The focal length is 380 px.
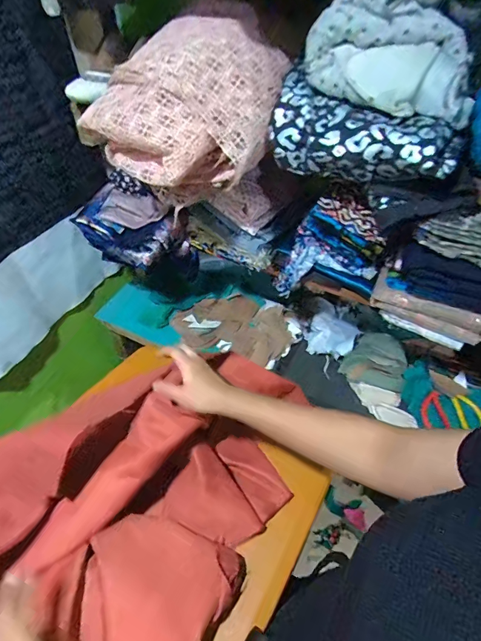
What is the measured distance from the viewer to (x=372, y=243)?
643mm

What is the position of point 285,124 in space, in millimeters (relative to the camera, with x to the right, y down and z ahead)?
(63, -279, 542)

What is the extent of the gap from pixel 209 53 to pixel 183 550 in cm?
69.5

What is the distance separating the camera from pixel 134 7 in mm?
863

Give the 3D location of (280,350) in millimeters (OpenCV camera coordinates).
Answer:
(98, 74, 938)

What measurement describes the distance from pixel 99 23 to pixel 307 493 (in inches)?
36.27

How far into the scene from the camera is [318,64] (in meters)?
0.51

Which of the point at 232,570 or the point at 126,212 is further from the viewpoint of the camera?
the point at 126,212

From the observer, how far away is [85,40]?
75.6 cm

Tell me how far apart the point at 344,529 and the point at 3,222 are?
127.1cm

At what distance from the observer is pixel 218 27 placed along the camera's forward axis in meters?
0.58

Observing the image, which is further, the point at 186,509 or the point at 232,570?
the point at 186,509

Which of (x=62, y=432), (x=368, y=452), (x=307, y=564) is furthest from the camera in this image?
(x=307, y=564)

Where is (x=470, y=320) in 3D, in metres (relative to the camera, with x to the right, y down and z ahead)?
(0.376, 0.000, 0.621)

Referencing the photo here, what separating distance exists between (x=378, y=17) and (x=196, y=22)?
30.0 cm

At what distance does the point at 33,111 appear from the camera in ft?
2.54

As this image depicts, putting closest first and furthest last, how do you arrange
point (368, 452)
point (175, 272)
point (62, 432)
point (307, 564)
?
point (368, 452) < point (62, 432) < point (175, 272) < point (307, 564)

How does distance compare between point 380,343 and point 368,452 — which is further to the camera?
point 380,343

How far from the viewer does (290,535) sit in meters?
0.54

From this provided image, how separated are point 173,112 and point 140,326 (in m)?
0.59

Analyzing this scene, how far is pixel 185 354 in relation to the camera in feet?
1.81

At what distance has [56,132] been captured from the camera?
0.84 metres

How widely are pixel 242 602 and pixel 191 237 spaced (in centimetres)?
64.5
